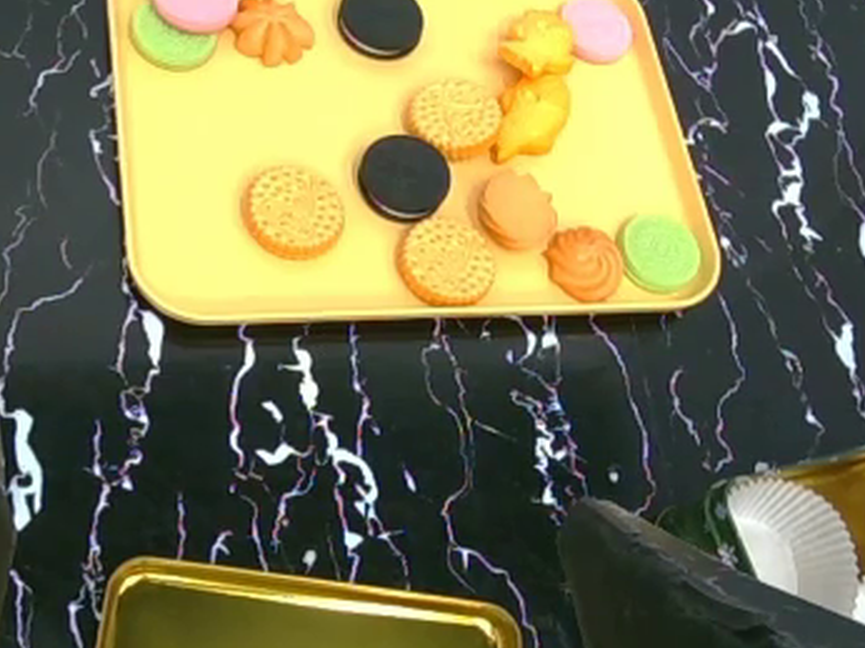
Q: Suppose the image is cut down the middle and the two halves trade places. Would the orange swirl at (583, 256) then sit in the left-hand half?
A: yes
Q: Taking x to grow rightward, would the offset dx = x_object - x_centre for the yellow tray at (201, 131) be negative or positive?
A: negative
